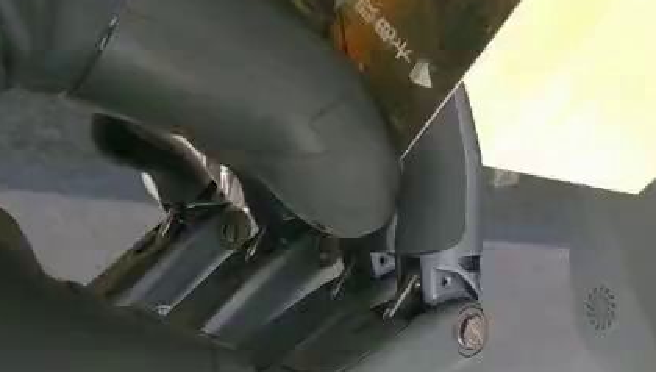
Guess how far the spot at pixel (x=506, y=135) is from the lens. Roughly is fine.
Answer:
Looks like 47 cm.
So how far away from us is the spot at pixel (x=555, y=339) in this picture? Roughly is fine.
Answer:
I'd estimate 282 cm.
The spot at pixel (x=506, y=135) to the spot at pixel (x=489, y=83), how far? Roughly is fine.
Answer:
Around 6 cm.
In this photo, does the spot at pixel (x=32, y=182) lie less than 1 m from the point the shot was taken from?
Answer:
no
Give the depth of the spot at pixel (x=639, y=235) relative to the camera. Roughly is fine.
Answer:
Roughly 134 cm.
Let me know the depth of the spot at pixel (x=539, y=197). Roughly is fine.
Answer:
Close to 187 cm.
